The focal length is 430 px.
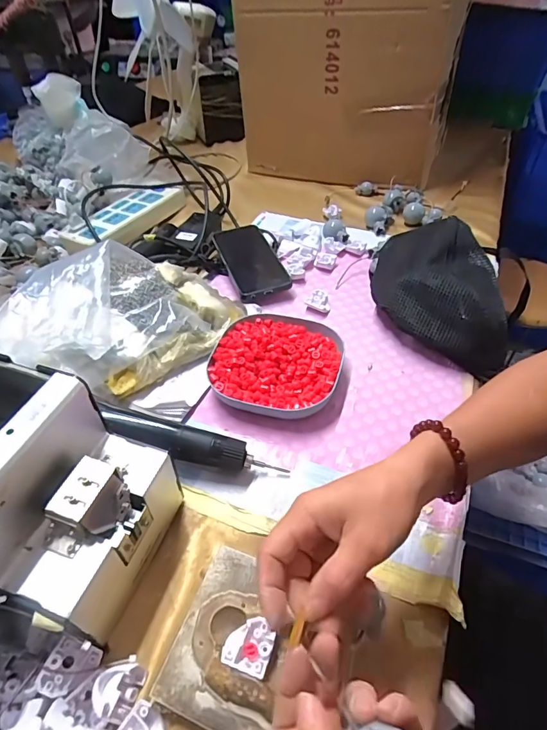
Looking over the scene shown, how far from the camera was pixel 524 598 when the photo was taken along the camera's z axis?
42.6 cm

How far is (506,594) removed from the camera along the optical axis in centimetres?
43.1

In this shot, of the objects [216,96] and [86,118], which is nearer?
[86,118]

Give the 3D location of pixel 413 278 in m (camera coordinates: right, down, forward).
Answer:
(0.170, -0.105, 0.518)

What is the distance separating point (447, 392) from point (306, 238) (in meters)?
0.375

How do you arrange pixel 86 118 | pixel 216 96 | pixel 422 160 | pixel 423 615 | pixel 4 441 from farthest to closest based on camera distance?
pixel 216 96 → pixel 422 160 → pixel 86 118 → pixel 423 615 → pixel 4 441

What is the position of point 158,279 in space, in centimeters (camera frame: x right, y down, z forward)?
(-14.4, -10.7, 53.6)

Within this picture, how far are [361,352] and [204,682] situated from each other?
0.366 metres

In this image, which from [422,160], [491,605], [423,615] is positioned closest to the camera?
[423,615]

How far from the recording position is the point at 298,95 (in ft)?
2.974

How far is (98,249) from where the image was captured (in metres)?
0.473

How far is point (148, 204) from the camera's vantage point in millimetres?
790

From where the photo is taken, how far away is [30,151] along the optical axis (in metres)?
1.034

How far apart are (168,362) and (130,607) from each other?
246mm

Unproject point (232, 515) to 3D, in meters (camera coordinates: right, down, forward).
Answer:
(-0.036, 0.133, 0.377)

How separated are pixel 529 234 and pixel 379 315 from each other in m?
1.054

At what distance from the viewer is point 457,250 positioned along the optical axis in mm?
573

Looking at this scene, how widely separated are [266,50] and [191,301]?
0.680 m

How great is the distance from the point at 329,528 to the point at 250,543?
5.10 inches

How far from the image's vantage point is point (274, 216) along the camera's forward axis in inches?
31.60

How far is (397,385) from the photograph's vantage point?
48.1 centimetres

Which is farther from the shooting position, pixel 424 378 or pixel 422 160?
pixel 422 160

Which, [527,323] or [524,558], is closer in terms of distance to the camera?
[524,558]
